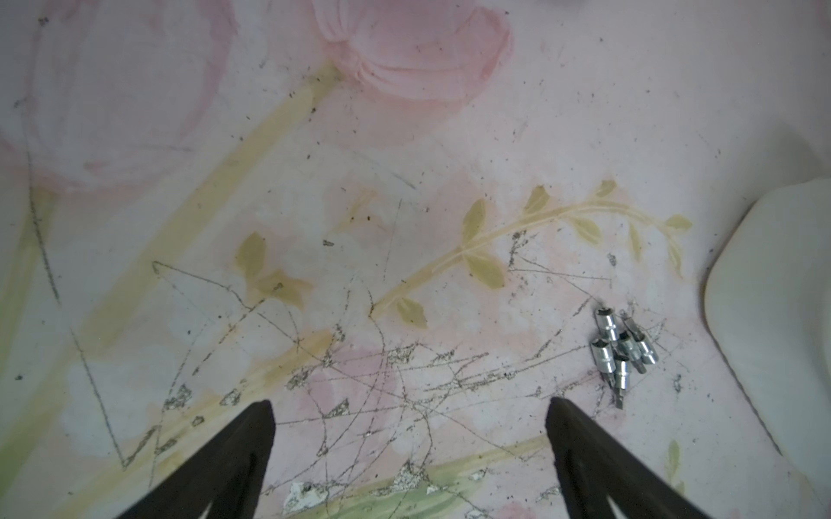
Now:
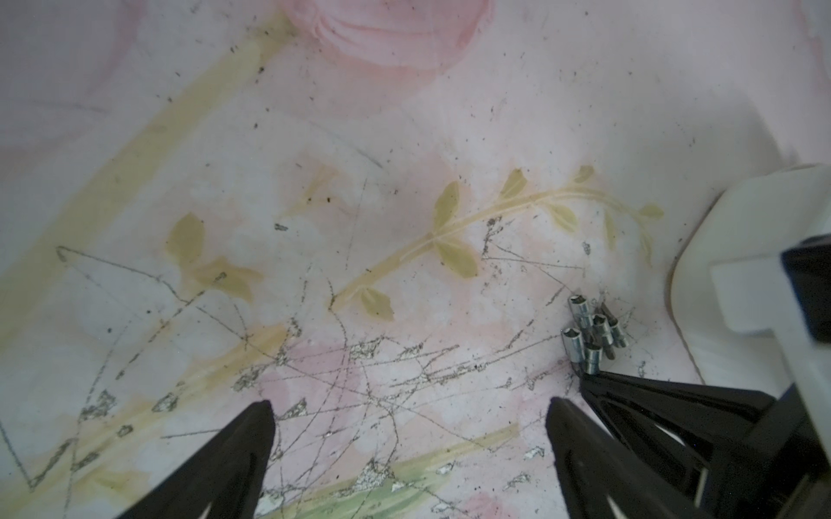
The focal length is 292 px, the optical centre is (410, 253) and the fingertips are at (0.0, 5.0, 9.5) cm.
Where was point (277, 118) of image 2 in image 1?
[326, 149]
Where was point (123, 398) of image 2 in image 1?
[197, 392]
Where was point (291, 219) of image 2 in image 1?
[336, 236]
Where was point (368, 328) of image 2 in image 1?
[403, 335]
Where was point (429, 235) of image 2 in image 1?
[458, 248]
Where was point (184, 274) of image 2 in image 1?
[248, 284]
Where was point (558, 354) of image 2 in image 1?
[587, 365]
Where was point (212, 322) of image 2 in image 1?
[270, 327]
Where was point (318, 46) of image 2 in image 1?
[360, 87]
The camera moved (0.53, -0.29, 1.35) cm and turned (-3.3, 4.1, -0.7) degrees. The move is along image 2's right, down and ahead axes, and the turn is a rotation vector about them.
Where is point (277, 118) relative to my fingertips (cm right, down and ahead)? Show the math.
In image 1: (326, 149)
Lens distortion: small
With the camera's turn undone = (326, 149) rotated by (3.3, -4.1, 0.7) degrees = (302, 126)
Disparity in x = 302 − 277 = 25 px
Pixels from centre = 302 − 410 = -108 px
Depth = (focal length × move right − pixels from centre × move ahead) ÷ disparity = (292 × 0.53 − (-108) × 1.35) ÷ 25 = (154.76 − (-145.8)) ÷ 25 = 300.56 ÷ 25 = 12.0 cm
Right of the camera ≈ -5.4 cm
Down from the camera ≈ -5.2 cm
From the fingertips = (right, down, depth) − fingertips = (-5.4, -5.2, 12.0) − (0.0, 5.0, 9.5) = (-5.4, -10.2, 2.5) cm
Between the fingers? no
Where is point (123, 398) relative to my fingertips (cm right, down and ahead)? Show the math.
In image 1: (197, 392)
Lens distortion: small
With the camera's turn undone = (197, 392) rotated by (3.3, -4.1, 0.7) degrees = (168, 376)
Disparity in x = 168 − 123 = 45 px
Pixels from centre = 168 − 410 = -242 px
Depth = (focal length × move right − pixels from centre × move ahead) ÷ disparity = (292 × 0.53 − (-242) × 1.35) ÷ 45 = (154.76 − (-326.7)) ÷ 45 = 481.46 ÷ 45 = 10.7 cm
Right of the camera ≈ -10.5 cm
Down from the camera ≈ 5.0 cm
From the fingertips = (right, down, depth) − fingertips = (-10.5, 5.0, 10.7) − (0.0, 5.0, 9.5) = (-10.5, 0.0, 1.2) cm
Between the fingers? no
